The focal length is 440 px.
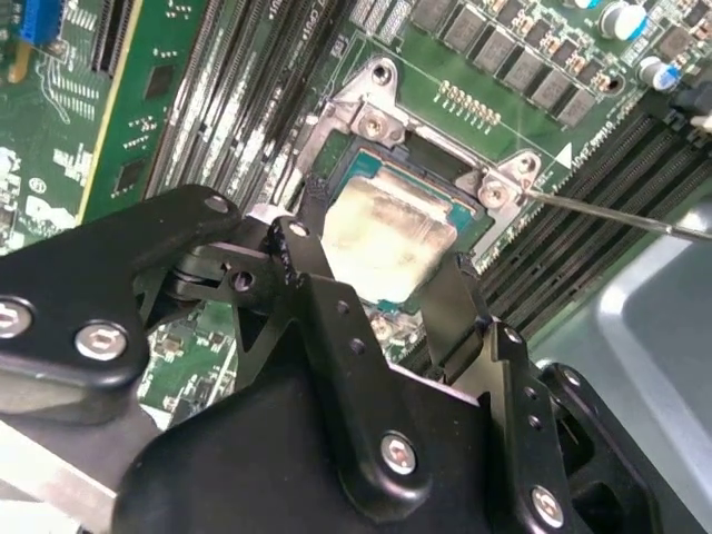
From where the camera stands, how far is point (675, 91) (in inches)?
4.86

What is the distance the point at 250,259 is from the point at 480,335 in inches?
2.49

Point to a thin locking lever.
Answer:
(623, 217)

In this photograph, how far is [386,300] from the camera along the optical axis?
0.169 metres

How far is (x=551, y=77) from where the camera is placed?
0.125 meters

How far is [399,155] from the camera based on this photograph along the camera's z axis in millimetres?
140

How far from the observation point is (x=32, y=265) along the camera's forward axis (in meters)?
0.064

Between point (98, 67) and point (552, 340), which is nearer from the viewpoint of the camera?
point (98, 67)

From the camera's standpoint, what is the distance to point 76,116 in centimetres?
13.4

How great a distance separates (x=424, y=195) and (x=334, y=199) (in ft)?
0.097

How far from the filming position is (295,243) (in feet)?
0.353

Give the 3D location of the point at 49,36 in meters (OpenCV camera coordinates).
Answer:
(-0.082, -0.062, 0.118)

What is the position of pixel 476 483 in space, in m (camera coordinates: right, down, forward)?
(0.020, 0.036, 0.072)

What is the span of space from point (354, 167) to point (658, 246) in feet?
0.385

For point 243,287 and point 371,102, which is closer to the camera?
point 243,287

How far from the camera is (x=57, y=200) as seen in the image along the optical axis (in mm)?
151

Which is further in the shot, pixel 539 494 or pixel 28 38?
pixel 28 38

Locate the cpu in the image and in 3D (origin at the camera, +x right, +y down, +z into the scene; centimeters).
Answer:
(384, 236), at (1.0, -1.0, 15.0)

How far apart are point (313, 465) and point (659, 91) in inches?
5.49
